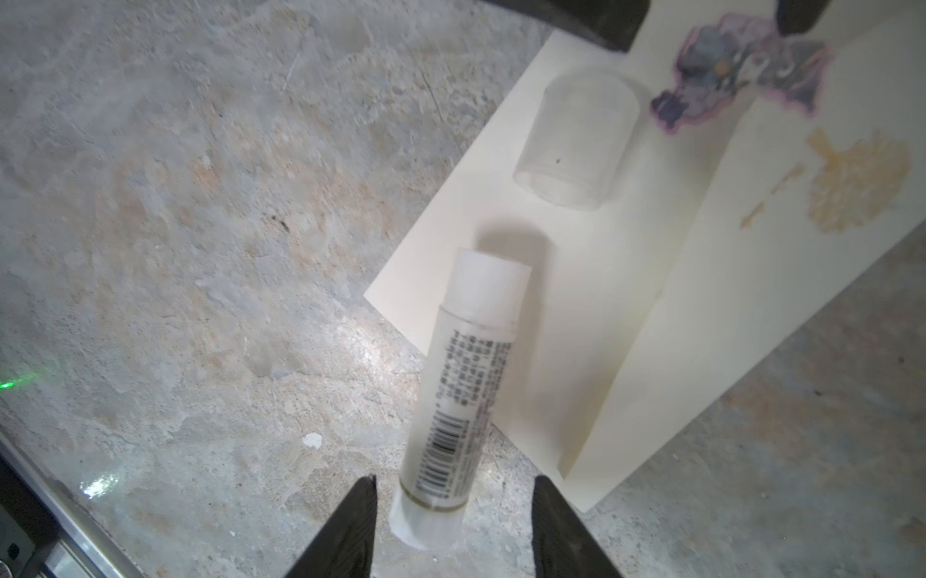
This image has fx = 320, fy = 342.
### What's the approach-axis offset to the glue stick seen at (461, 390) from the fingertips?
1.0 cm.

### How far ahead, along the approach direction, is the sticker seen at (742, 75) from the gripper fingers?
Roughly 4.8 cm ahead of the tips.

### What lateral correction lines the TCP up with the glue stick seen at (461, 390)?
Roughly 0.5 cm to the right.

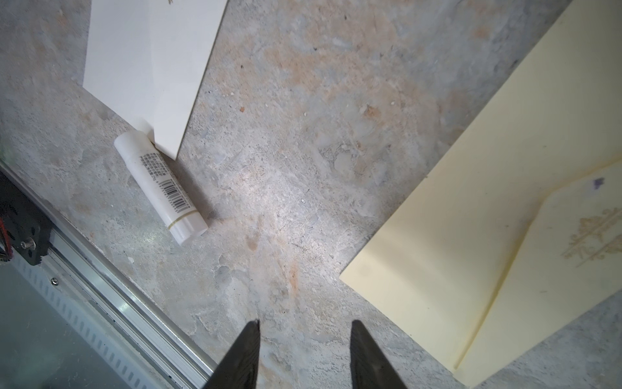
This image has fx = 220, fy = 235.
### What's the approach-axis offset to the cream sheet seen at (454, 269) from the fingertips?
4.1 cm.

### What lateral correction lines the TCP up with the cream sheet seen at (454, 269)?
Roughly 9.6 cm to the right.

